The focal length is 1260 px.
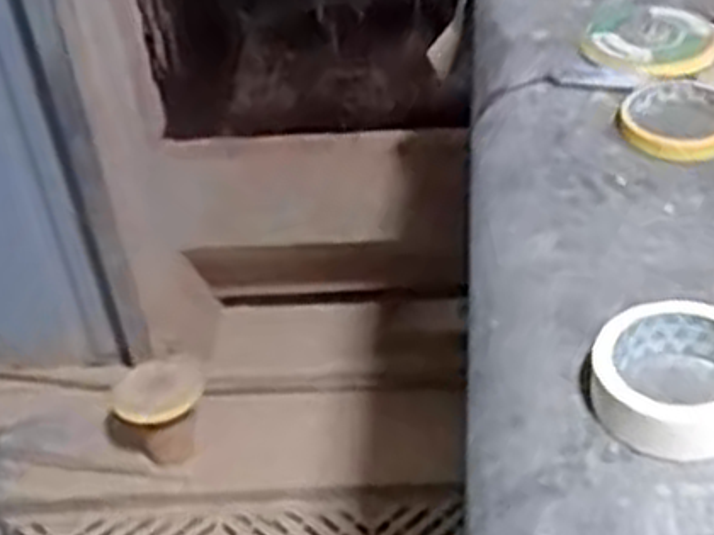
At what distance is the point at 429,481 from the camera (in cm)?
174.2

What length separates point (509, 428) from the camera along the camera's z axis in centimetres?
72.3

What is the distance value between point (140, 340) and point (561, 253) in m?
1.11

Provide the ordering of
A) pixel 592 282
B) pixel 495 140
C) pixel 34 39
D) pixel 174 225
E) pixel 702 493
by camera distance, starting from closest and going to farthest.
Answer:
1. pixel 702 493
2. pixel 592 282
3. pixel 495 140
4. pixel 34 39
5. pixel 174 225

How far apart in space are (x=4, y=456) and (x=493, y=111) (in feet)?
3.48

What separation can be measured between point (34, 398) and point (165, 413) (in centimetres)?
28.2

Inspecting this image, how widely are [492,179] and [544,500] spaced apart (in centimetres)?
29.9

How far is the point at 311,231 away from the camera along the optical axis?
1.69 m

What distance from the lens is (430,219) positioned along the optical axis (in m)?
1.60

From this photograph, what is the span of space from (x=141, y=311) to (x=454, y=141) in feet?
1.74

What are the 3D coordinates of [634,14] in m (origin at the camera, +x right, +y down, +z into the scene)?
(0.239, -0.218, 1.055)

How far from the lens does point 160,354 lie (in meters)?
1.85

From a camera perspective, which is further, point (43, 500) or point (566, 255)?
point (43, 500)

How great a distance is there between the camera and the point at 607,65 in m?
0.99

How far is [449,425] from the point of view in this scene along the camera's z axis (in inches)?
69.56

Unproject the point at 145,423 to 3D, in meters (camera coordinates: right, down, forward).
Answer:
(-0.264, 0.195, 1.618)

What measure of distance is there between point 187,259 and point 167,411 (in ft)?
0.94

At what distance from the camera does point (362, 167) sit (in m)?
1.64

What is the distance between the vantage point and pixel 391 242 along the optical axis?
164.5 cm

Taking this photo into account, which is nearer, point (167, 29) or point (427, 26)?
point (167, 29)

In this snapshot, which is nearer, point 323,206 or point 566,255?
point 566,255

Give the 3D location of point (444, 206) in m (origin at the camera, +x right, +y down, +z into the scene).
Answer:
(0.112, -0.078, 1.589)

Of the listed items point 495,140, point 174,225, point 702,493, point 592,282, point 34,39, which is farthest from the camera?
point 174,225
